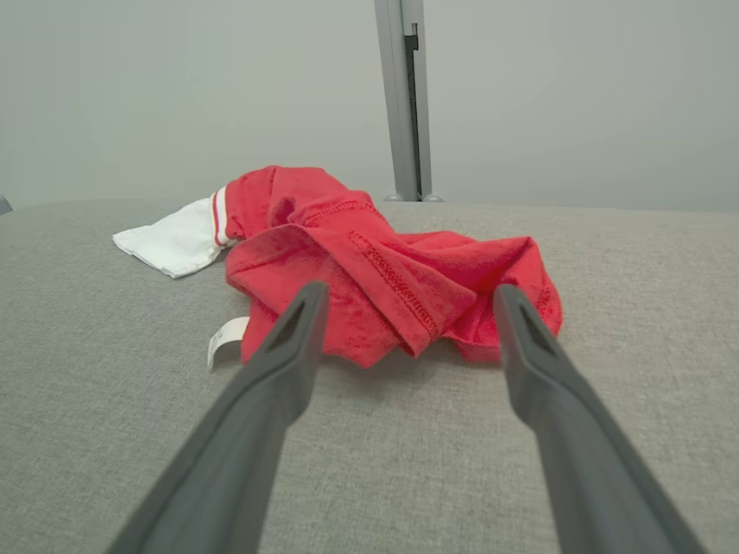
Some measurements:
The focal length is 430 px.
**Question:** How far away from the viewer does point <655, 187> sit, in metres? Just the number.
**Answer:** 0.589

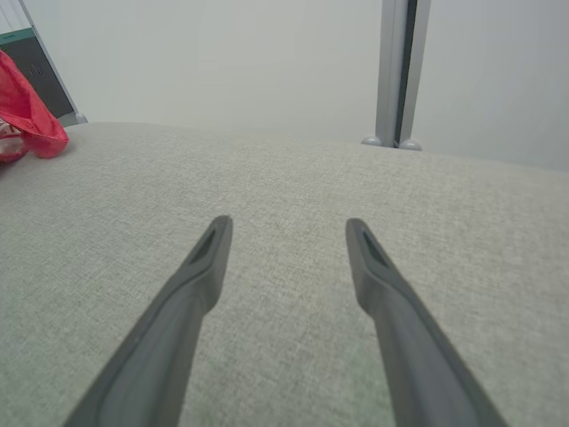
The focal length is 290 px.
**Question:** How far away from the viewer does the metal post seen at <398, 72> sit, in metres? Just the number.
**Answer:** 0.473

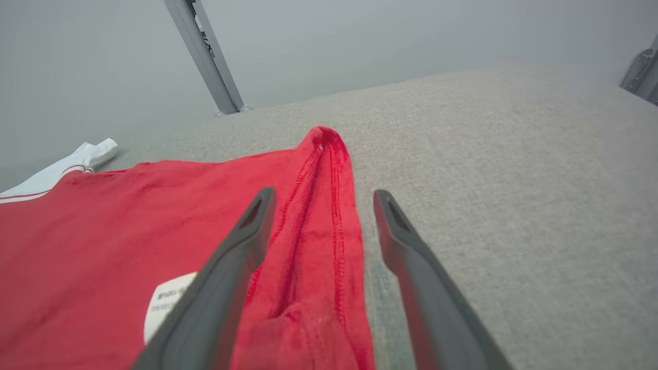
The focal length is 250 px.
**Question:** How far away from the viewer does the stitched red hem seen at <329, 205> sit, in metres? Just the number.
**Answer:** 0.171

